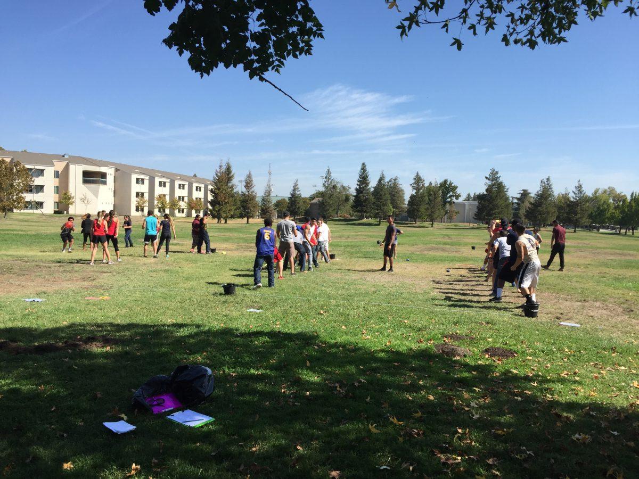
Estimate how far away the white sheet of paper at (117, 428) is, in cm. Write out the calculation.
Edges: (102, 423), (136, 427)
Real size ≈ 31.2 cm
Size in pixels = sqrt((136 - 102)^2 + (427 - 423)^2) = 34 px
Focal length ≈ 430 px
Depth = focal length * real size / size in pixels = 430 * 31.2 / 34 = 394.6 cm
